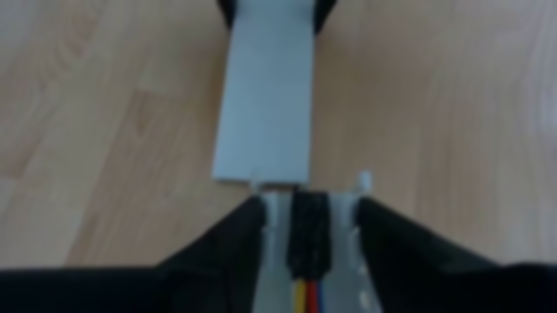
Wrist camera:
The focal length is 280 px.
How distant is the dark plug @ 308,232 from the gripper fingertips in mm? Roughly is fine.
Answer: 11mm
